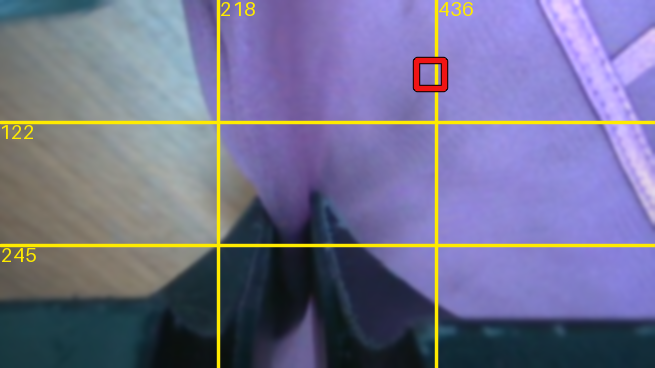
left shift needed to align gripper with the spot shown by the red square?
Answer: no
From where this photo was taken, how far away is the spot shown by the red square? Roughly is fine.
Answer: around 0.13 m
